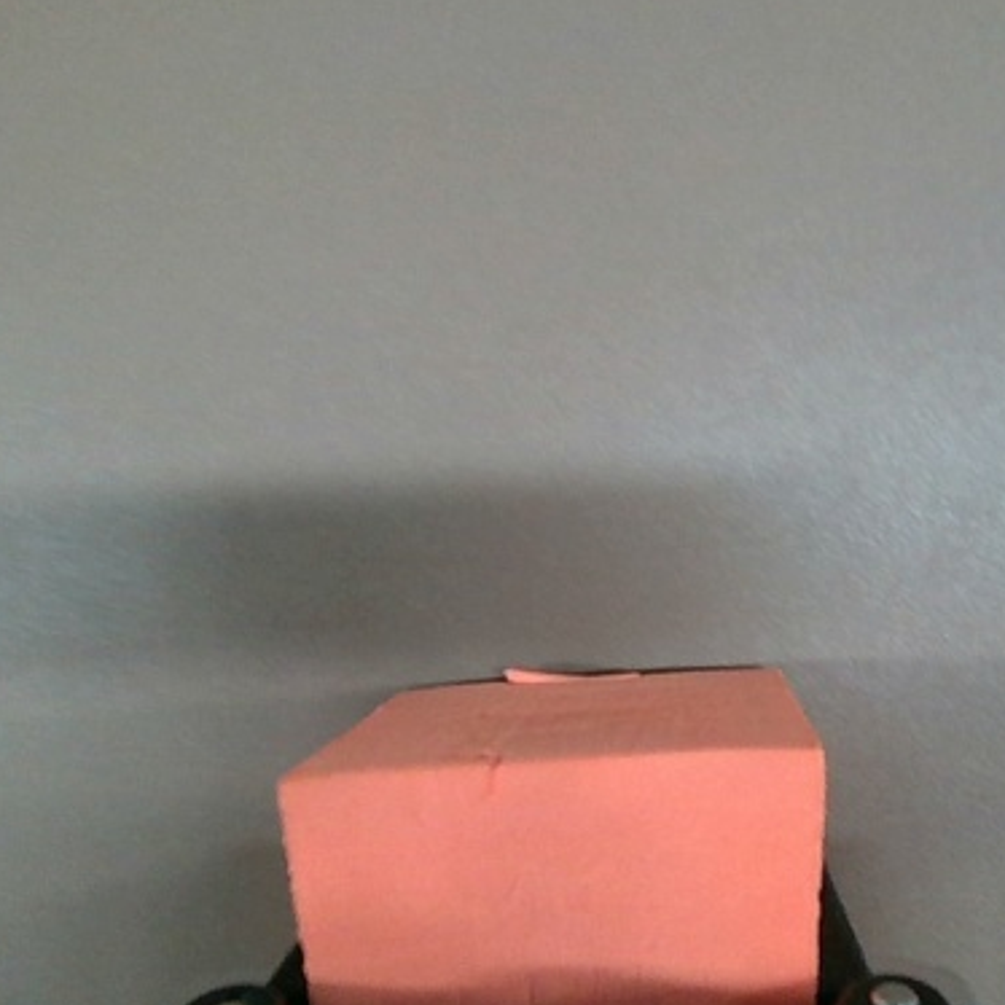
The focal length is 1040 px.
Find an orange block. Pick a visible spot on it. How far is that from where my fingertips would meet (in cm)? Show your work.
Where the fingertips would meet: at (591, 909), depth ≈ 16.4 cm
Orange block: at (554, 877), depth ≈ 11.9 cm
Forward = object depth − fingertip depth = 11.9 − 16.4 = -4.5 cm
Right of the fingertips ≈ -0.1 cm
Down from the fingertips ≈ -2.0 cm
Straight-line distance = √(forward² + right² + down²) = √((-4.5)² + (-0.1)² + (-2.0)²) = 4.9 cm
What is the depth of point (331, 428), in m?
0.172
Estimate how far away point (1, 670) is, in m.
0.171
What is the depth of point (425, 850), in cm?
11.9
